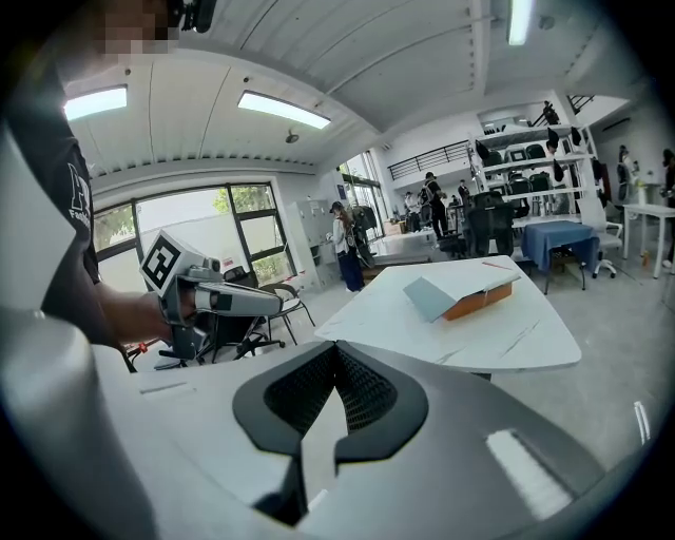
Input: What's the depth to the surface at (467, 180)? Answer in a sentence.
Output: From the lens, the surface at (467, 180) is about 5.78 m away.
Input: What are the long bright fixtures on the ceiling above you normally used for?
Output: They are used to light up the room.
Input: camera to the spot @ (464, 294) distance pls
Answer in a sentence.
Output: The range from the camera to the spot @ (464, 294) is 0.32 m.
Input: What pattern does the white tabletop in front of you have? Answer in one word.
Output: Marble
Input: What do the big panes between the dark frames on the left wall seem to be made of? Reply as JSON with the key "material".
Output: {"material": "glass"}
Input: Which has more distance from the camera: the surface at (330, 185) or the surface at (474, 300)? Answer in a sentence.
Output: In this photo, of the surface at (474, 300) and the surface at (330, 185), the more distant one is the surface at (330, 185).
